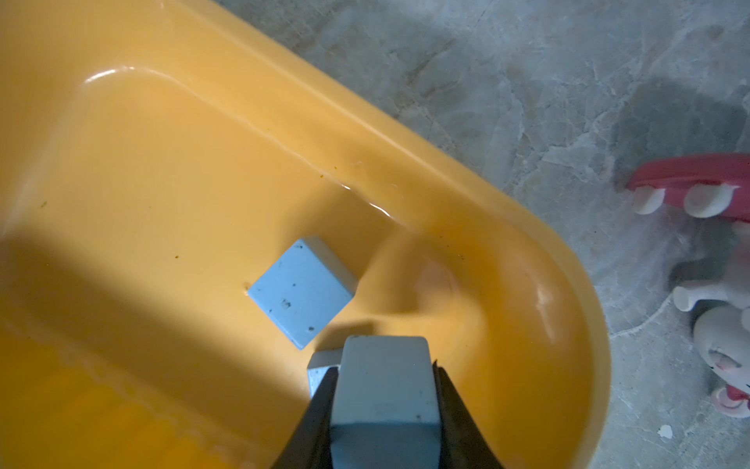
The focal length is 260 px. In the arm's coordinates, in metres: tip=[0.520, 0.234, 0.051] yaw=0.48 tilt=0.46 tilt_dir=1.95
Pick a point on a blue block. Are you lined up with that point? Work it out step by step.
Blue block: at (306, 289)
Where the gripper would land: (383, 382)
Error right in the picture ≈ -0.029 m
Error up in the picture ≈ 0.030 m
Picture right, in the arm's axes = (cos(yaw), sin(yaw)) = (cos(0.48), sin(0.48)) = (0.887, 0.462)
Picture up, in the arm's axes = (-sin(yaw), cos(yaw)) = (-0.462, 0.887)
Move = error right × picture right + error up × picture up = -0.029 × (0.887, 0.462) + 0.030 × (-0.462, 0.887) = (-0.040, 0.013) m
Target = tip + move = (0.520, 0.234) + (-0.040, 0.013) = (0.480, 0.247) m
Length of the move = √((-0.040)² + 0.013²) = 0.042 m
Lined up (within 0.02 m)? 0.042 ≥ 0.02, so no
